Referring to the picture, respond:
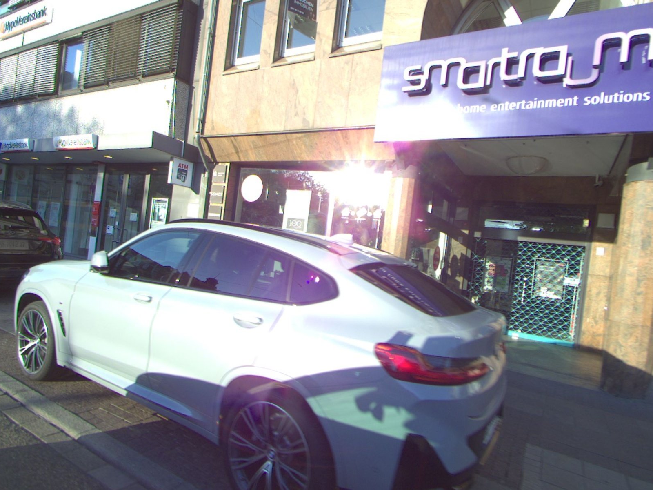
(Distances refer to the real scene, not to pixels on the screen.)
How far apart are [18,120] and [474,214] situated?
15161 millimetres

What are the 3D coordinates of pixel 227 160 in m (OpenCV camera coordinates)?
(-2.25, -1.85, 9.23)

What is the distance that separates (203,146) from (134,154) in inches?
73.2

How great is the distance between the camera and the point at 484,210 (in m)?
12.5

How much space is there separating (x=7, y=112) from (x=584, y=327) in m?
18.9

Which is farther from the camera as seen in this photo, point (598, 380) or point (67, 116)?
point (67, 116)

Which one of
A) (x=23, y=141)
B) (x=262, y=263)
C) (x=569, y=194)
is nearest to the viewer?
(x=262, y=263)

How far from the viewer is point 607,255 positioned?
28.9 ft

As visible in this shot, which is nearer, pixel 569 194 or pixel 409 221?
pixel 409 221

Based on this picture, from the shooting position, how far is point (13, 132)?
14.0 m

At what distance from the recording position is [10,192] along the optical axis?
15.2 meters

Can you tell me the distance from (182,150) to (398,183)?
5.22 meters

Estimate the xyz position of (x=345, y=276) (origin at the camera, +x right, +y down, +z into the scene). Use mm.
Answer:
(107, 178, 2342)

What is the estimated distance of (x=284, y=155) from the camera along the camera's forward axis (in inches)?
329

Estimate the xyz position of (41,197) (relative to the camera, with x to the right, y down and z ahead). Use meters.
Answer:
(-11.42, -1.82, 16.05)

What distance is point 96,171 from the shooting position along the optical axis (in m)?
13.6

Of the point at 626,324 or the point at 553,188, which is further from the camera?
the point at 553,188

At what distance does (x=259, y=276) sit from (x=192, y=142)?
8320 millimetres

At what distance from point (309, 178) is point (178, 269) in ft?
32.2

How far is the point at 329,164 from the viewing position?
8113 mm

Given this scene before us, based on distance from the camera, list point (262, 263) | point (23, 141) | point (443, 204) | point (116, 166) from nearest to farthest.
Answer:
point (262, 263), point (443, 204), point (116, 166), point (23, 141)

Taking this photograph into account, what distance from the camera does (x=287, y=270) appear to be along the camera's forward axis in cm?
258

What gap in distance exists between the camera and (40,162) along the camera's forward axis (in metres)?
13.2
